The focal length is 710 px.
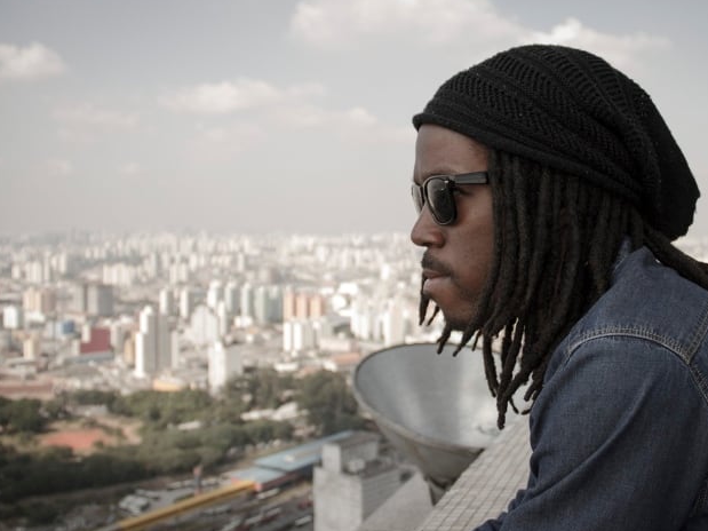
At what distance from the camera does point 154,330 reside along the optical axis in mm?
19480

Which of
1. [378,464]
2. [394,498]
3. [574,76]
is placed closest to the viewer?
[574,76]

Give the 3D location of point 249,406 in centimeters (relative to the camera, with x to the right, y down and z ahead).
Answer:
(-245, 333, 1701)

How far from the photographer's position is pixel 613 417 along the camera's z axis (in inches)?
21.1

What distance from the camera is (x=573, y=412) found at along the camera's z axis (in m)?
0.55

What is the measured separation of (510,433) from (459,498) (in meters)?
0.90

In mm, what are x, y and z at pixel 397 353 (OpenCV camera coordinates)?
(260, 522, 4263)

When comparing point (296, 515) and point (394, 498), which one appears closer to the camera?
point (394, 498)

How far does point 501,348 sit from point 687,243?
27.0 m

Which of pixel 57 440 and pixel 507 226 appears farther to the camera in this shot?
pixel 57 440

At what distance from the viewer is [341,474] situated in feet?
29.4

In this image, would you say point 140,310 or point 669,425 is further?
point 140,310

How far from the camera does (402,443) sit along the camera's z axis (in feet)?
11.7

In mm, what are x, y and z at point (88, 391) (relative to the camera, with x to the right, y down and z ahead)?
(-5556, 2649, 15267)

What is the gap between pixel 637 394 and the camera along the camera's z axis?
53 cm

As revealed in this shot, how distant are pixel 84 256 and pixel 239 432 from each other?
1475 centimetres

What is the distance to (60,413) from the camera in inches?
559

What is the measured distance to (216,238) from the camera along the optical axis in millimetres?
40635

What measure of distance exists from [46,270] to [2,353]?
6947 mm

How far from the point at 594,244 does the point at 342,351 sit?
22239 mm

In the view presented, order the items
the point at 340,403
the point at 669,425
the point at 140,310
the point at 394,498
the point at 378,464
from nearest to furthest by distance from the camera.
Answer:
the point at 669,425 < the point at 394,498 < the point at 378,464 < the point at 340,403 < the point at 140,310

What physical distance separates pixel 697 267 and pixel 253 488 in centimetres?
1222

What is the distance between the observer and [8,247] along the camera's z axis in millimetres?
22086
